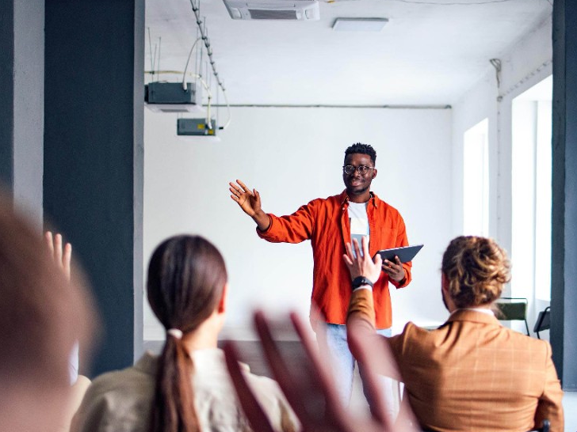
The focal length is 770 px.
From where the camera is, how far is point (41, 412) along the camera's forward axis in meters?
0.35

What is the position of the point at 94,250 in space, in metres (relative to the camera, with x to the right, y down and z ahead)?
(-1.30, 0.23, 5.38)

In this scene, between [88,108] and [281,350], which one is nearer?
[281,350]

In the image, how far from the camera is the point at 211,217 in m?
12.1

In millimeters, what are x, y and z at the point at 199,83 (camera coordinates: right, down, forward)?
(-1131, -1702, 10034)

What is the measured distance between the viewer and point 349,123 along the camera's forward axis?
11.8 meters

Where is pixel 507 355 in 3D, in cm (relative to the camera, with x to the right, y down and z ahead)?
(55, 35, 189)

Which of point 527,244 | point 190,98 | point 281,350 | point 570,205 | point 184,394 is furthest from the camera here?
point 527,244

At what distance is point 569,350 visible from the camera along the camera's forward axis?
517 cm

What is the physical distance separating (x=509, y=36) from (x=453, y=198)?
4429 millimetres

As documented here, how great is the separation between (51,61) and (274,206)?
674 centimetres

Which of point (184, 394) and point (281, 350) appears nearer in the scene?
point (281, 350)

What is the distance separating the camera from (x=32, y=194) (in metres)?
3.05

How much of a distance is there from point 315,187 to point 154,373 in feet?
34.4

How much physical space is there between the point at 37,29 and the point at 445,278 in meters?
1.92

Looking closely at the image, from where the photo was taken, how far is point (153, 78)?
382 inches

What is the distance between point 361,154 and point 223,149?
8.37 m

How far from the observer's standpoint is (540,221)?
7.98 metres

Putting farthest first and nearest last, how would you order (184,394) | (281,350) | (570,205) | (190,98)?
(190,98), (570,205), (184,394), (281,350)

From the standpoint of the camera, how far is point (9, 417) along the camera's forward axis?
34cm

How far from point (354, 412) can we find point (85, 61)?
5.24 metres

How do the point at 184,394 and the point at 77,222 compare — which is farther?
the point at 77,222

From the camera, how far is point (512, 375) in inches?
74.2
